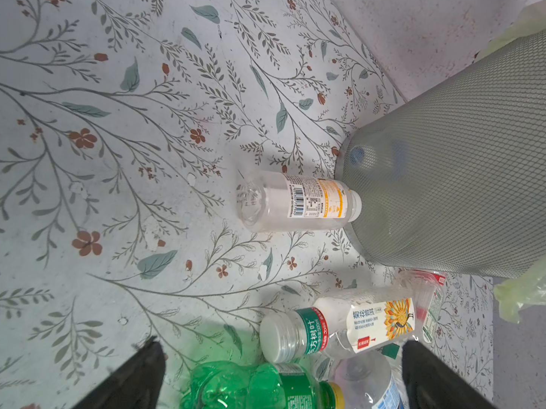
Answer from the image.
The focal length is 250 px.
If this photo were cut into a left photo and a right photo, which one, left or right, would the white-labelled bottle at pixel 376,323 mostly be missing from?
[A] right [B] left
B
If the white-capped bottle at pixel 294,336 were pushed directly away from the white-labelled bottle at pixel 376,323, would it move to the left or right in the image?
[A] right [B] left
B
